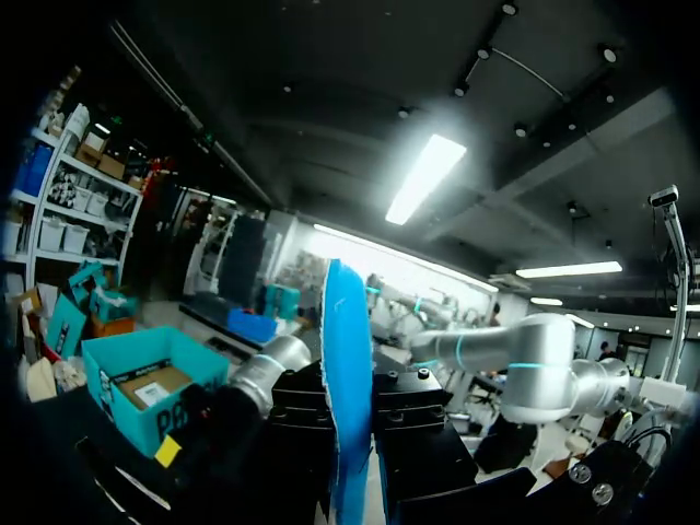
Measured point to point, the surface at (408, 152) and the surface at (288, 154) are 8.9 ft apart.
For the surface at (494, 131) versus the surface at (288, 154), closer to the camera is the surface at (494, 131).
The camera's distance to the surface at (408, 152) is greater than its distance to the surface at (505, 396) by 8.1 ft.
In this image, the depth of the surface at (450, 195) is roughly 12.2 ft.
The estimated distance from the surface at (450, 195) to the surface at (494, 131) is 6.1 ft.
